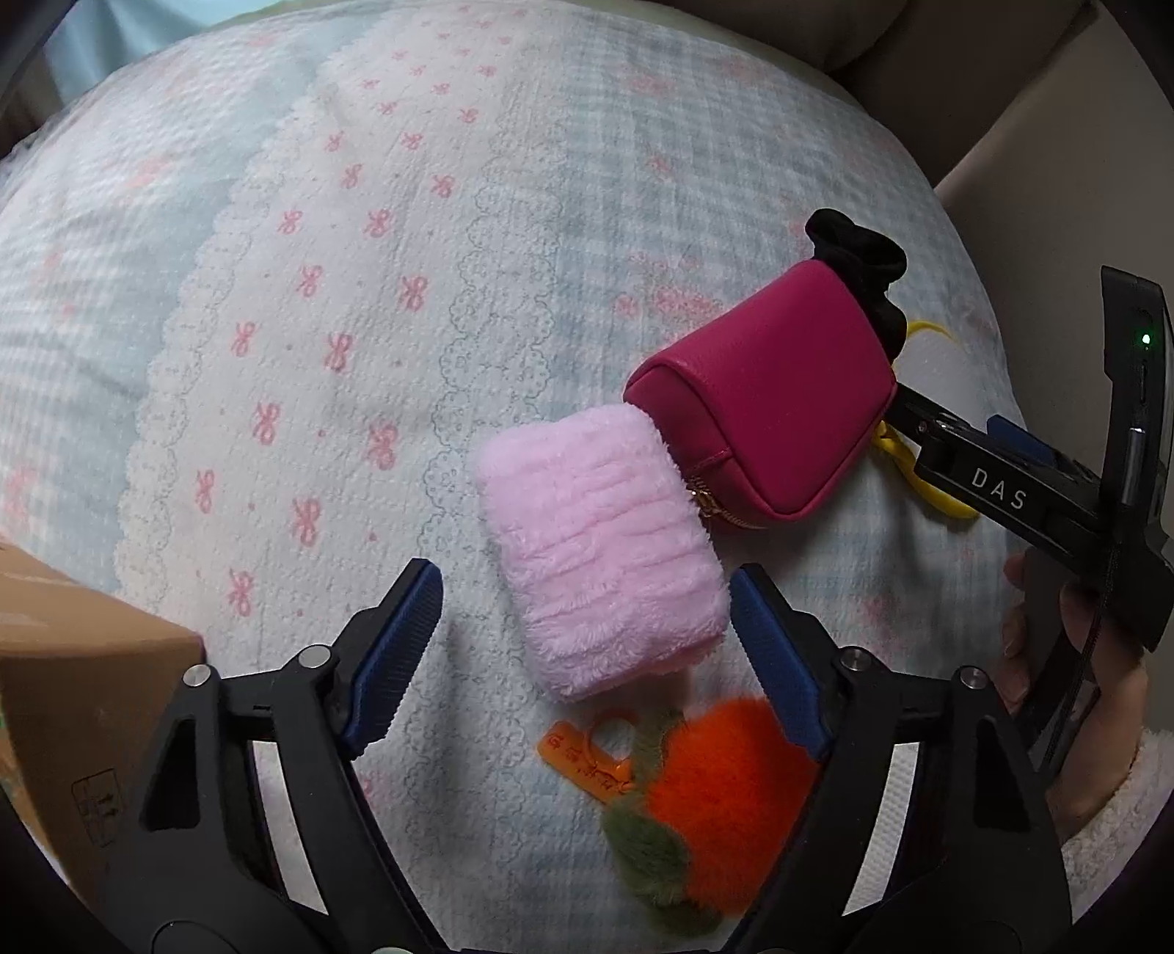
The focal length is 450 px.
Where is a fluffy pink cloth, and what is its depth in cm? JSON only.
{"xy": [609, 561], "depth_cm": 9.7}
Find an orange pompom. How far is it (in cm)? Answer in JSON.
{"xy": [731, 789], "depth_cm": 8.4}
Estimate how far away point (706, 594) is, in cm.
9.7
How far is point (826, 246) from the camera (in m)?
0.165
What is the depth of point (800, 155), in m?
0.240
